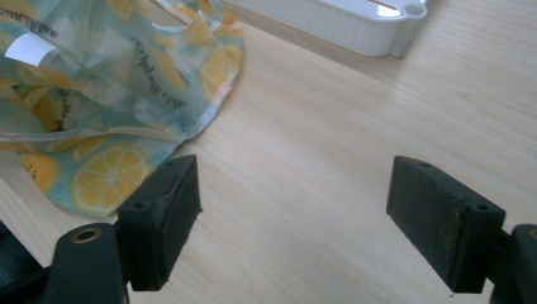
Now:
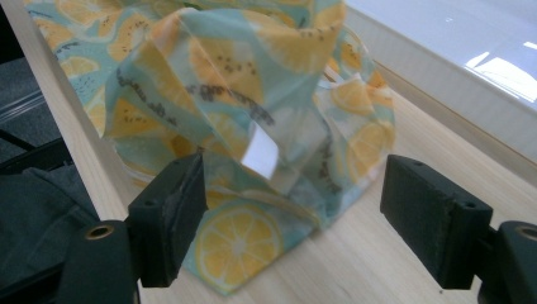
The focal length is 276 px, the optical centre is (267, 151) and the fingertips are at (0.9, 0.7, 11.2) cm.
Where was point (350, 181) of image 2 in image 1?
[206, 101]
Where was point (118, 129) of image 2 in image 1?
out of view
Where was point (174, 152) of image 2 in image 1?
[33, 114]
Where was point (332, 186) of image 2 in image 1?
[172, 100]
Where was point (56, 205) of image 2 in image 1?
out of view
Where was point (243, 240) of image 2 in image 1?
[115, 170]
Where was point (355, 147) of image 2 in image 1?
[205, 73]
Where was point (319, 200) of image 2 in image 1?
[166, 116]
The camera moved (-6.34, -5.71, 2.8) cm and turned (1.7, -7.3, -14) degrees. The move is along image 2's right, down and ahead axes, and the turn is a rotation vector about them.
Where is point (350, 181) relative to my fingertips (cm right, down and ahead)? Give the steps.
Match in image 1: (206, 101)
Lens distortion: small
Without the rotation = (206, 101) rotated by (-1.7, 7.3, 14) degrees = (254, 101)
Disparity in x = 254 - 350 = -96 px
Pixels from centre = 254 - 267 = -13 px
Depth = (focal length * move right - pixels from centre * move ahead) / disparity = (276 * (-6.34) - (-13) * 2.8) / (-96) = (-1749.84 - (-36.4)) / (-96) = -1713.44 / (-96) = 17.8 cm
Right of the camera = (x - centre x) * depth / focal length = (350 - 267) * 17.8 / 276 = 5.4 cm
Down from the camera = (y - centre y) * depth / focal length = (181 - 151) * 17.8 / 276 = 1.9 cm
From the fingertips = (right, down, depth) - fingertips = (5.4, 1.9, 17.8) - (0.9, 0.7, 11.2) = (4.5, 1.2, 6.6) cm
Would closing now pinch that exact spot? no
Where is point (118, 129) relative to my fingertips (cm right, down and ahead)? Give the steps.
Match in image 1: out of view, so can't triangulate
Estimated depth ≈ 14.3 cm
Right of the camera = (x - centre x) * depth / focal length = (118 - 267) * 14.3 / 276 = -7.7 cm
Down from the camera = (y - centre y) * depth / focal length = (129 - 151) * 14.3 / 276 = -1.1 cm
From the fingertips = (right, down, depth) - fingertips = (-7.7, -1.1, 14.3) - (0.9, 0.7, 11.2) = (-8.6, -1.8, 3.1) cm
Would closing now pinch that exact spot? no
